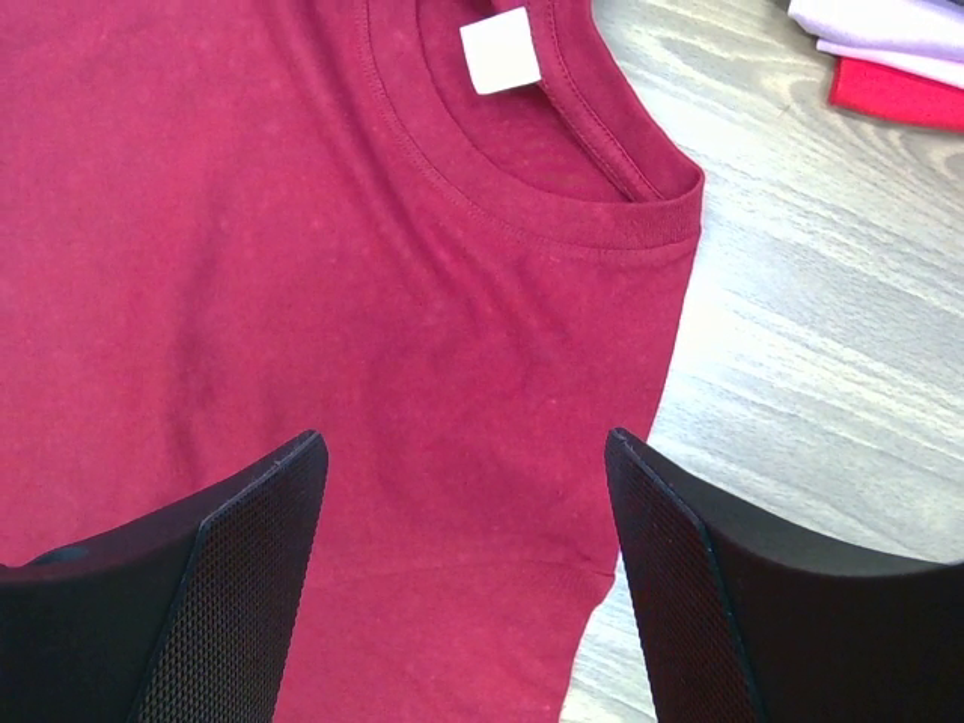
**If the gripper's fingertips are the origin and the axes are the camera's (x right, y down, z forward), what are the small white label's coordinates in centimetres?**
1.2, -13.7, 7.1

